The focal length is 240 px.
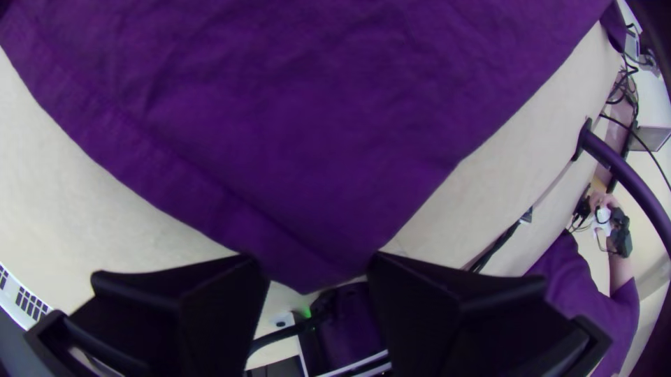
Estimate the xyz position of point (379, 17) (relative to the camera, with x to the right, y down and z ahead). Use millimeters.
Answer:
(20, -59, 63)

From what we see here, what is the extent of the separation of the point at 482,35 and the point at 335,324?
179mm

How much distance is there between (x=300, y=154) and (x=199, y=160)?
0.04 metres

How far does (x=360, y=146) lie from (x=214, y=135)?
54 millimetres

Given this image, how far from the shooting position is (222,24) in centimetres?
5.5

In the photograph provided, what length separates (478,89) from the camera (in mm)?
87

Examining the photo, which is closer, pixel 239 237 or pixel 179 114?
pixel 179 114

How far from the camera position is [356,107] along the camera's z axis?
3.25 inches

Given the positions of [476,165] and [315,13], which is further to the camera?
[476,165]

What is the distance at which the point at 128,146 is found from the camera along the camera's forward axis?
0.212 ft

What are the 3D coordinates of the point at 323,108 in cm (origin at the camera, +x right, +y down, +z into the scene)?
(0.2, -3.0, 8.1)

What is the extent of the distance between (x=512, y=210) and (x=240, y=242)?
0.747 feet

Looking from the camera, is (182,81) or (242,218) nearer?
(182,81)

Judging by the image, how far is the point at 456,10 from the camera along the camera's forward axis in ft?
0.21

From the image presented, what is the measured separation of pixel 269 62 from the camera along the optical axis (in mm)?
67

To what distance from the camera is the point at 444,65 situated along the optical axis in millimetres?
78

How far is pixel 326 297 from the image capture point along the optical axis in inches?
5.96

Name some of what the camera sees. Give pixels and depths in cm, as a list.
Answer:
- t-shirt (328, 153): 9.0 cm
